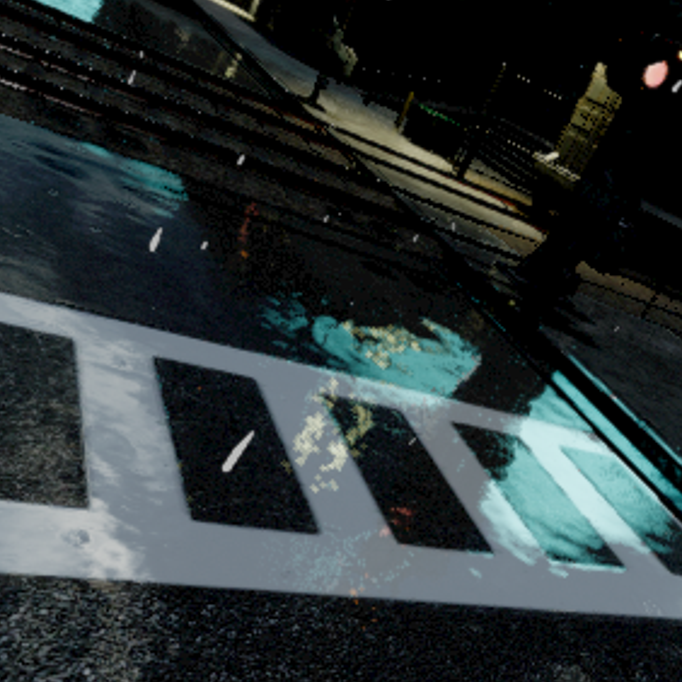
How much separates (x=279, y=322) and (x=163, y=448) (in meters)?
2.85

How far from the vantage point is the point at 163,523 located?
4246 mm

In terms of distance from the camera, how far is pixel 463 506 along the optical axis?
5809mm

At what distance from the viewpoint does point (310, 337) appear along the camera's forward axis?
298 inches

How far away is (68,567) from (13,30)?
12.7 m

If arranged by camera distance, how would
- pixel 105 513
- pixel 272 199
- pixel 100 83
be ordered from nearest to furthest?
pixel 105 513 < pixel 272 199 < pixel 100 83

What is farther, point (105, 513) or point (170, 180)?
point (170, 180)

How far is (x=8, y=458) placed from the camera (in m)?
4.22

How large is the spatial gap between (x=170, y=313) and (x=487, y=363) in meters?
4.06

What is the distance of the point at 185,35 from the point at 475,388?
2067 centimetres

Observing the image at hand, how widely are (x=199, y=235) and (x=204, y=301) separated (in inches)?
70.6

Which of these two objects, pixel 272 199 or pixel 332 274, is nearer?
pixel 332 274

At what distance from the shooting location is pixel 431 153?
24.1 meters

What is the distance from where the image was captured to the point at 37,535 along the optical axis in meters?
3.80

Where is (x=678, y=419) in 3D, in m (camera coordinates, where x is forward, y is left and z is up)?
(9.58, -4.31, -1.02)

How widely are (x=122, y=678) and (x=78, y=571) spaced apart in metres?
0.64

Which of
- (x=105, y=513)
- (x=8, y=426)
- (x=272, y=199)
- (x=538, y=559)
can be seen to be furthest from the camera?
(x=272, y=199)

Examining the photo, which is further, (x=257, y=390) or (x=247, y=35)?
(x=247, y=35)

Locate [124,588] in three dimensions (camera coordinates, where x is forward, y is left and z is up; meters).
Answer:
(3.71, 1.04, -1.21)

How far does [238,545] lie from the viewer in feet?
14.2

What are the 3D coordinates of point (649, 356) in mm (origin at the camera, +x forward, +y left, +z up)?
(12123, -4938, -287)

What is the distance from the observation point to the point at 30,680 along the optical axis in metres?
3.07

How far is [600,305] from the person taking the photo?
14.2 m
